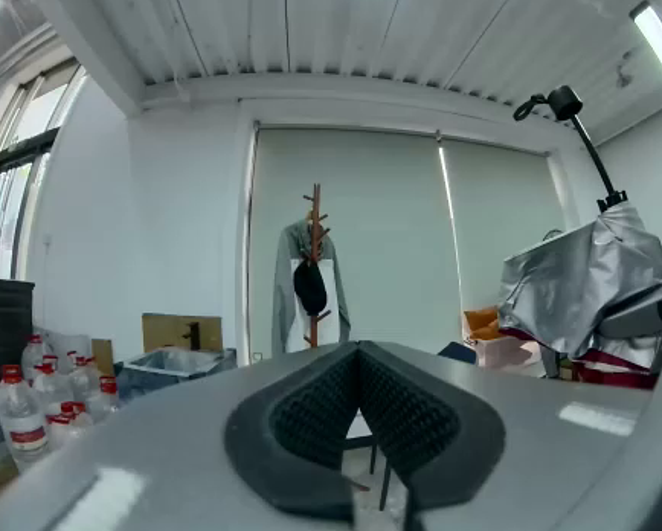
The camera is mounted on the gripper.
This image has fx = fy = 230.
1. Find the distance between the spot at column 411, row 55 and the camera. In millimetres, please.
Looks like 1322 millimetres.
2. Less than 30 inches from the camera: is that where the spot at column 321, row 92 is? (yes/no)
no
